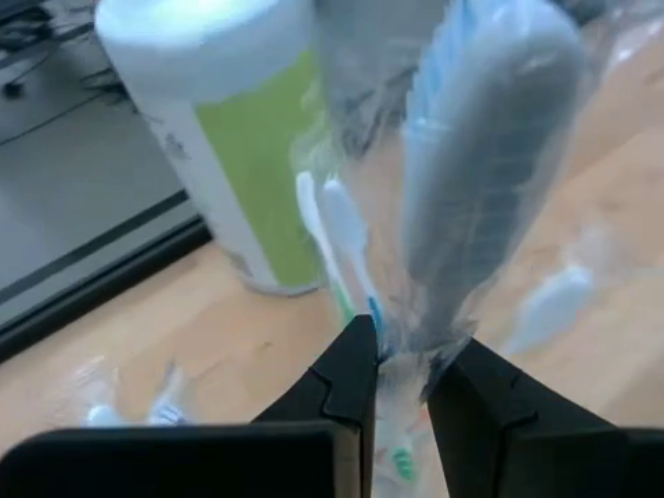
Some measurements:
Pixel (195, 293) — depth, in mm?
379mm

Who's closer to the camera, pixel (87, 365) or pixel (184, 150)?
Pixel (184, 150)

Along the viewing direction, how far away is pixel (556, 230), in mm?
351mm

